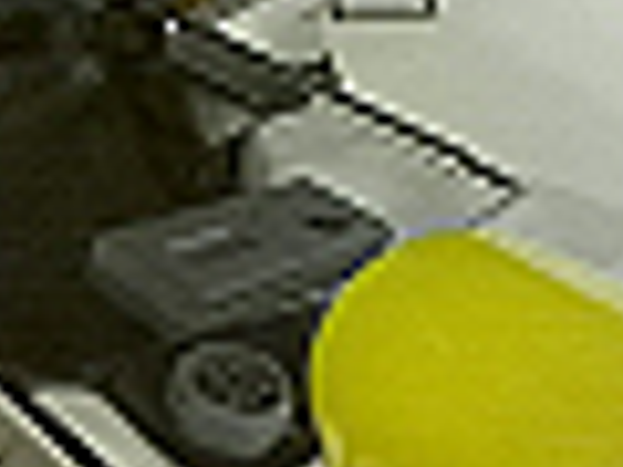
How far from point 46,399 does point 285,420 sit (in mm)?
100

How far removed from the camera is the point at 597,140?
1.404 meters

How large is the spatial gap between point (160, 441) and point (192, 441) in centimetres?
1.3

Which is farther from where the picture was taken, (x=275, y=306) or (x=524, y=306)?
(x=275, y=306)

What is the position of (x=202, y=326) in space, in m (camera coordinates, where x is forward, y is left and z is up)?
(0.475, 0.055, -0.047)

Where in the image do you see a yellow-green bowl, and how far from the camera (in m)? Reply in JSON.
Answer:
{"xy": [576, 430], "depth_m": 0.112}

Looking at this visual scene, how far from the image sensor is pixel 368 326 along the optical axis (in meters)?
0.155

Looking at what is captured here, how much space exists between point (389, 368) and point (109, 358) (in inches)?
12.26

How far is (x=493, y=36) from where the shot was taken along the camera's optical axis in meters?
1.449

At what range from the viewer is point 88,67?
89.1cm

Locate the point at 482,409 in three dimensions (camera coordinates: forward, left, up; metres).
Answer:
(0.123, -0.021, -0.022)

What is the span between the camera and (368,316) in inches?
6.19

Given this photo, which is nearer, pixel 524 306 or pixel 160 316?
pixel 524 306

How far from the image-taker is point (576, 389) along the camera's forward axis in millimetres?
120

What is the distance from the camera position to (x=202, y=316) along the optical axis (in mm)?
482

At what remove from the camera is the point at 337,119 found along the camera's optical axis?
90.2 centimetres

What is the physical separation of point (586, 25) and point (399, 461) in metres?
1.347
